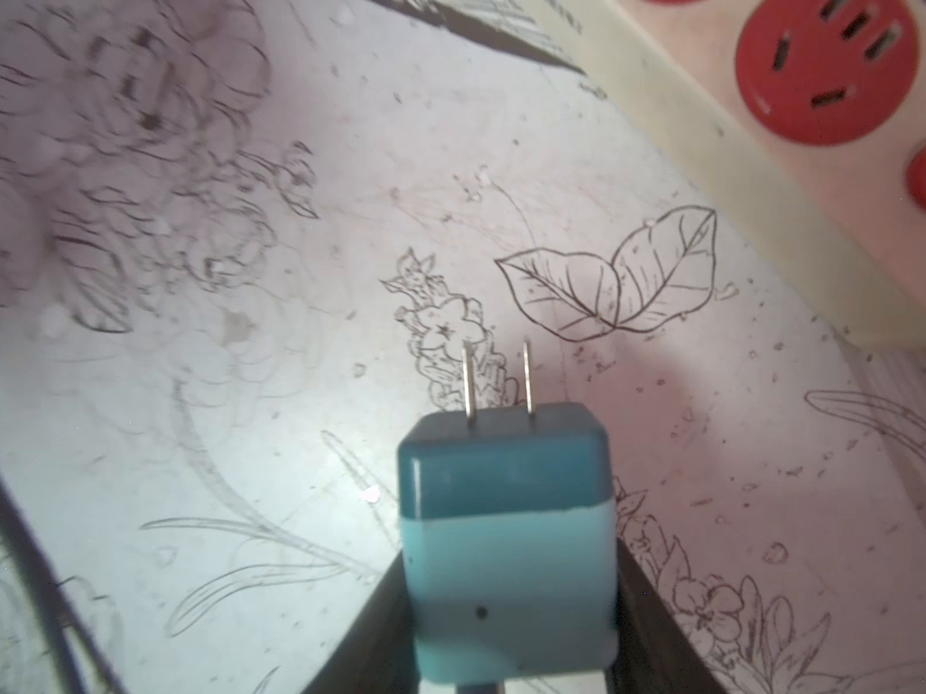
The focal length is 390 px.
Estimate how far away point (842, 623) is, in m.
0.11
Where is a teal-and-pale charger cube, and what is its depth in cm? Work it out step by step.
Pixel: (508, 541)
Edge pixels: (400, 523), (614, 509)
Size in the image = sqrt((614 - 400)^2 + (523 - 509)^2) = 214 px
Physical size: about 4.0 cm
Depth = focal length * physical size / size in the image = 390 * 4.0 / 214 = 7.3 cm
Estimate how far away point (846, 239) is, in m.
0.09
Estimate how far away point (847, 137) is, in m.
0.09
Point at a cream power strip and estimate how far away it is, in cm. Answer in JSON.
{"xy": [838, 151], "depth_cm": 8.6}
